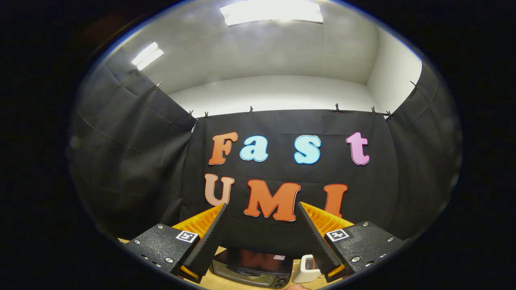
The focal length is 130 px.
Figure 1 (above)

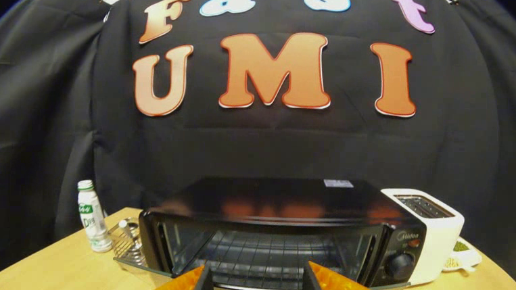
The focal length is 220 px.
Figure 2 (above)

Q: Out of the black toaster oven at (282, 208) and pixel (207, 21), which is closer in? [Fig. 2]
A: The black toaster oven at (282, 208)
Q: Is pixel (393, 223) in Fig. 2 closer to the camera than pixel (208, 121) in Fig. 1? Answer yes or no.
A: Yes
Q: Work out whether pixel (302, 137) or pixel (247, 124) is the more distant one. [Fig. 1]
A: Pixel (247, 124)
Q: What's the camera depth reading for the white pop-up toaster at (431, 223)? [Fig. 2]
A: 0.233 m
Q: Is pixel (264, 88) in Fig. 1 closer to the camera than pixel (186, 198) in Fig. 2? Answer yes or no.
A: No
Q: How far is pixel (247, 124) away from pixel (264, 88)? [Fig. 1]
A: 1.431 m
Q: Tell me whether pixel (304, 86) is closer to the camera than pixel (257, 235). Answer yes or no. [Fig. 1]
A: No
